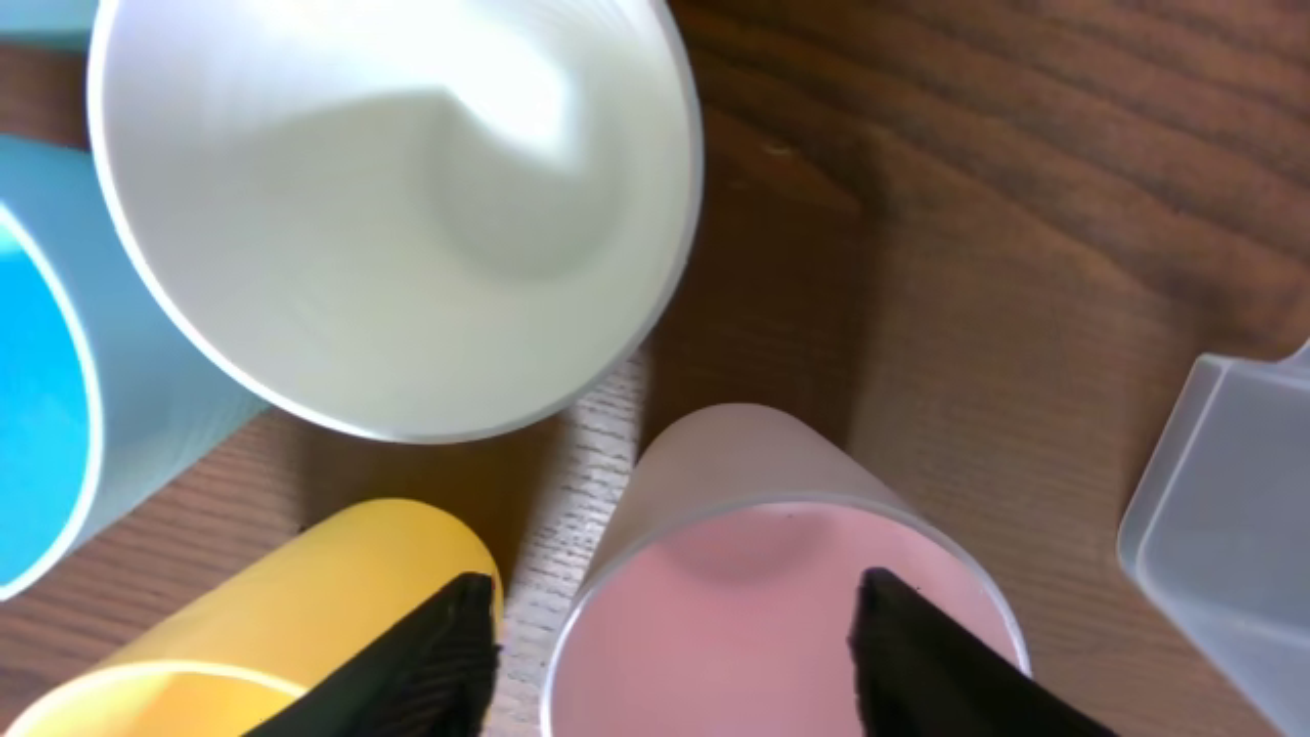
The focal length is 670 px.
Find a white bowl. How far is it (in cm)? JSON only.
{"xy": [293, 164], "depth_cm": 11.2}
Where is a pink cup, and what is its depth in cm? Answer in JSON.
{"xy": [703, 654], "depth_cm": 16.1}
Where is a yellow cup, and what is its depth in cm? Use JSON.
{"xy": [248, 647], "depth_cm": 10.7}
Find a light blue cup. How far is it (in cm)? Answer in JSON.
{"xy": [119, 406], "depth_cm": 9.4}
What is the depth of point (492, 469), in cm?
18.4
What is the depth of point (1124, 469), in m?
0.183
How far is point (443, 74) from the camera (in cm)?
15.8
